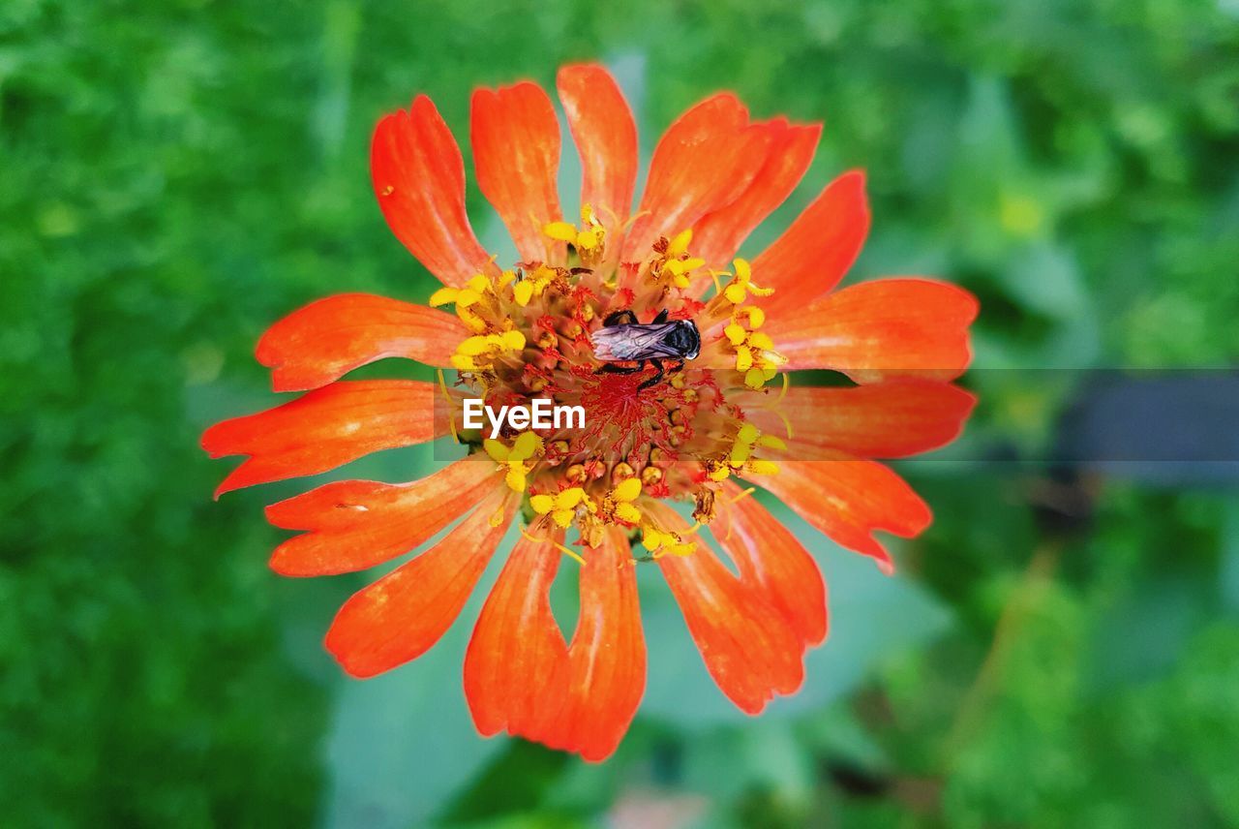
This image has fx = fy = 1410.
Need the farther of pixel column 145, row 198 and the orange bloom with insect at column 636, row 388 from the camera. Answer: pixel column 145, row 198
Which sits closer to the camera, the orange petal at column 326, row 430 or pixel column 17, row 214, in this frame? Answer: the orange petal at column 326, row 430
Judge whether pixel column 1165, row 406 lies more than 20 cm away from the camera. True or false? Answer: false
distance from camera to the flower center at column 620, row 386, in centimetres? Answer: 8.8 cm
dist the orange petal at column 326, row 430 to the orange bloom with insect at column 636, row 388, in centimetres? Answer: 1.9 cm
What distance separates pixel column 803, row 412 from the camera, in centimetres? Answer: 9.5 cm
